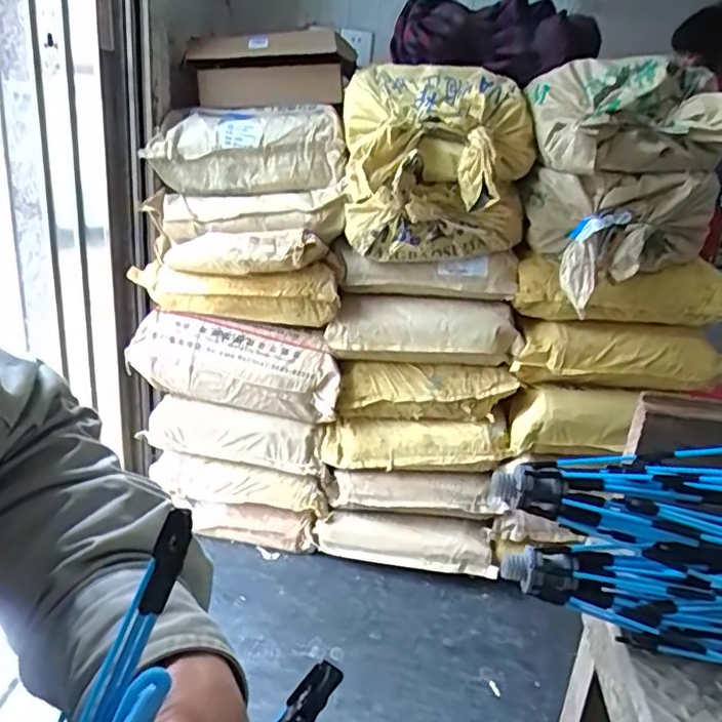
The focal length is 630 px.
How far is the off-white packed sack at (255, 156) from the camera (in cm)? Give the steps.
Edge pixels: (138, 153), (345, 147)
Real size ≈ 43.3 cm
Apparent size = √((345 - 138)² + (153 - 147)²) = 207 px
Distance from the camera = focal length × real size / apparent size = 630 × 43.3 / 207 = 131.8 cm
